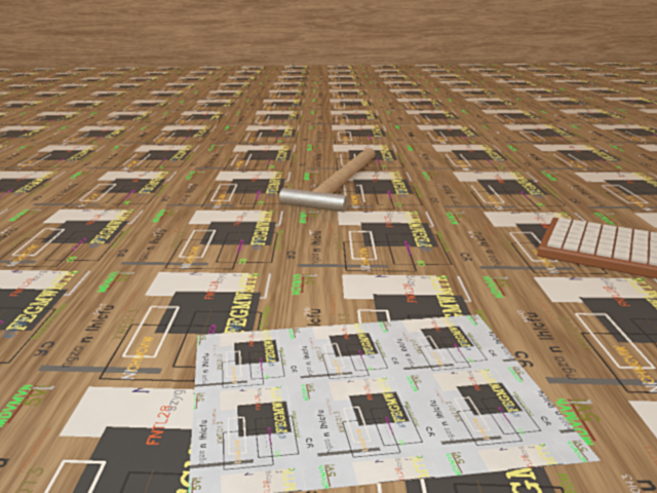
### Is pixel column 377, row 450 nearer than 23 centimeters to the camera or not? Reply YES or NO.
NO

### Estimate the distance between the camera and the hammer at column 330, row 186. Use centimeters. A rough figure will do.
96 centimeters

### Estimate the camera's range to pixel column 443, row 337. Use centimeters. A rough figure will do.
57 centimeters

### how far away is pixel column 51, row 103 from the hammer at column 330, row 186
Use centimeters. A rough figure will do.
141 centimeters

